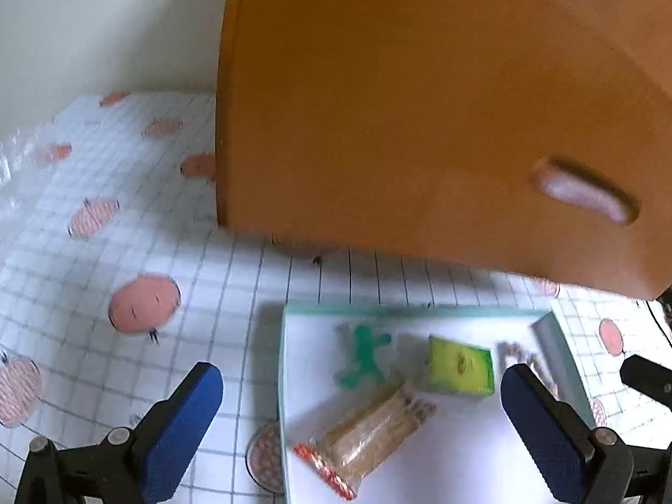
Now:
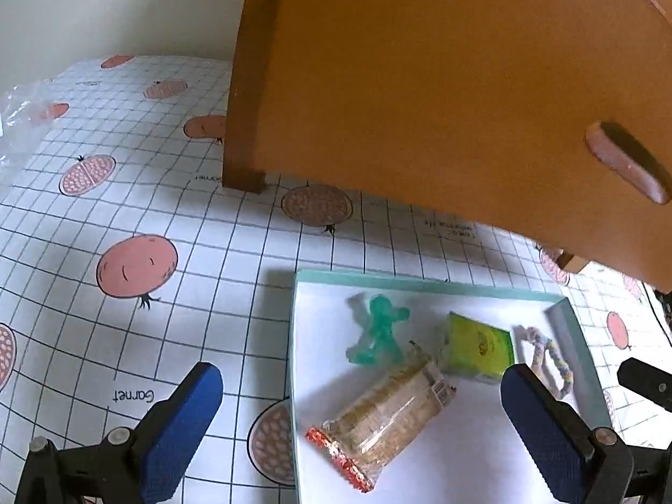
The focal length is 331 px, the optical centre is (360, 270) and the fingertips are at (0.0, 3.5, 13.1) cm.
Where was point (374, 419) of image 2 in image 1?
[354, 435]
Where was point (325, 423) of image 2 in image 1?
[311, 439]
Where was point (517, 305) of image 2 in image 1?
[501, 323]
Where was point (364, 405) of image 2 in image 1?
[346, 423]
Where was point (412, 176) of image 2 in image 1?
[377, 221]
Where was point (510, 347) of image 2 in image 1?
[489, 364]
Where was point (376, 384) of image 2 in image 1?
[358, 404]
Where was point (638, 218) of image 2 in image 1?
[604, 239]
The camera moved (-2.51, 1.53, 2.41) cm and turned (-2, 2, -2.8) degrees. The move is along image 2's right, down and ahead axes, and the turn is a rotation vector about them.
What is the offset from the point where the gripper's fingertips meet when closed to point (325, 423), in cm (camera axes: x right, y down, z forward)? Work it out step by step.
In image 1: (311, 439)
Lens distortion: too large to triangulate
Depth by eye ≈ 18.4 cm
Right of the camera ≈ -2.1 cm
Down from the camera ≈ 9.2 cm
Offset = (right, down, depth) - fingertips = (-2.1, 9.2, 18.4) - (0.0, 3.5, 13.1) = (-2.1, 5.7, 5.3) cm
Between the fingers? no
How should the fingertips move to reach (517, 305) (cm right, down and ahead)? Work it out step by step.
In image 1: (501, 323)
Lens distortion: too large to triangulate
Depth by eye ≈ 31.5 cm
Right of the camera ≈ 16.3 cm
Down from the camera ≈ 3.7 cm
Offset = (right, down, depth) - fingertips = (16.3, 3.7, 31.5) - (0.0, 3.5, 13.1) = (16.3, 0.2, 18.4) cm
Between the fingers? no
